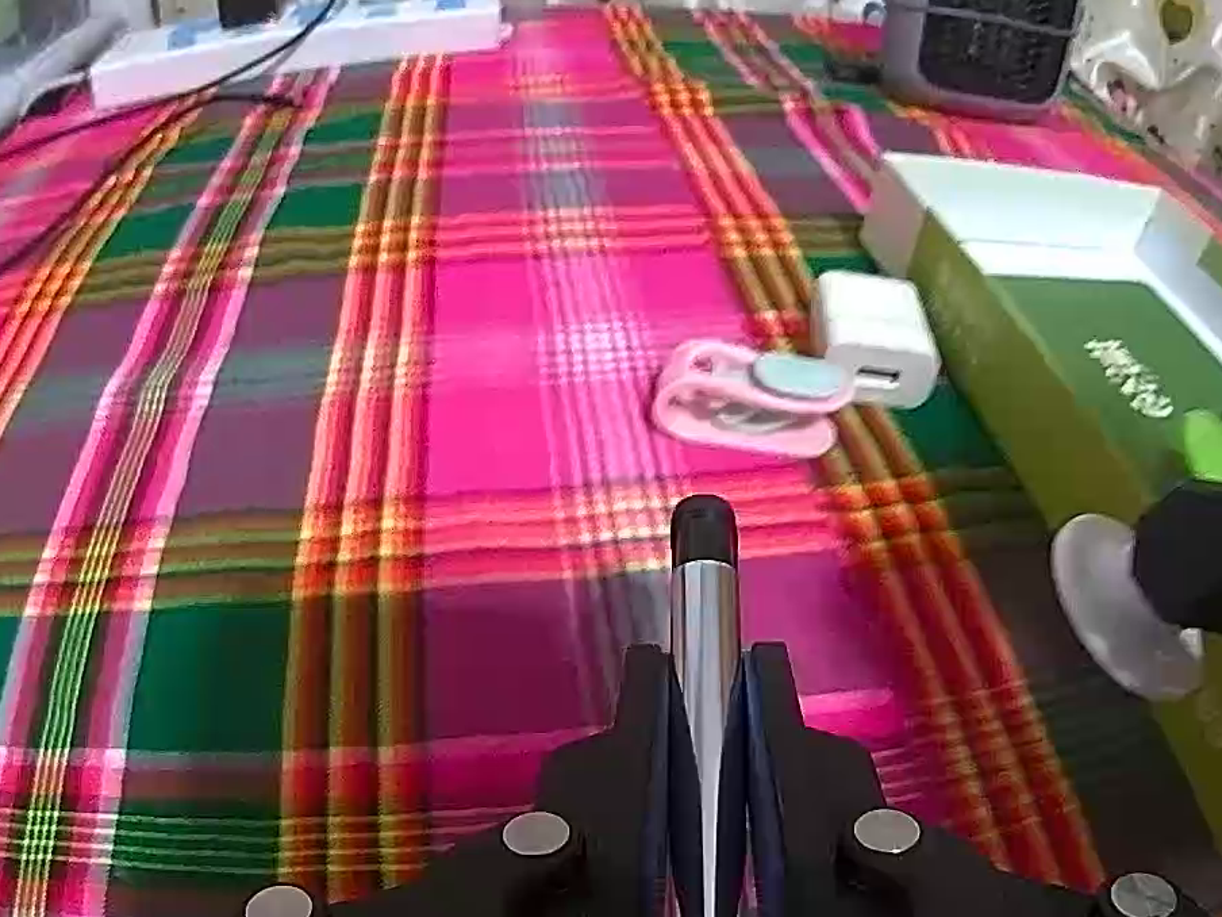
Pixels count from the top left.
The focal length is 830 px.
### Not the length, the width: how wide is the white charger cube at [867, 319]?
roughly 3.6 centimeters

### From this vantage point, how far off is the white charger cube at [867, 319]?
roughly 23.2 centimeters

